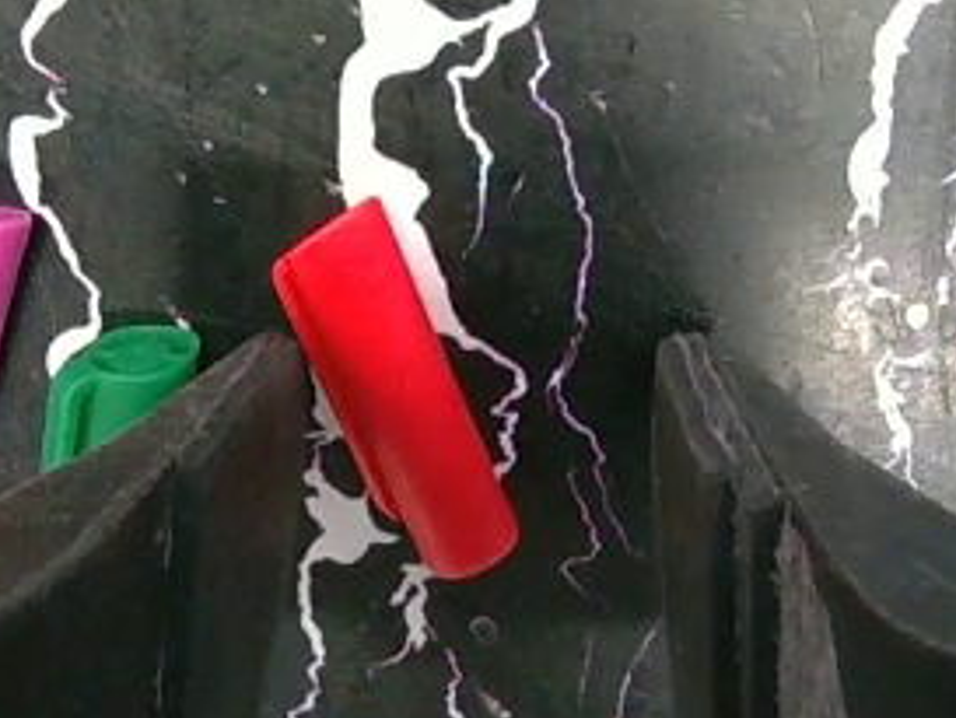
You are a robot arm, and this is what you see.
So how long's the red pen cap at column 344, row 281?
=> 4.1 cm.
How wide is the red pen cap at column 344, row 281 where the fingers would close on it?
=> 1.3 cm.
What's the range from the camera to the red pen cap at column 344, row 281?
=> 13.9 cm.
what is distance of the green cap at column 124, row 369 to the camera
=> 14.4 cm.
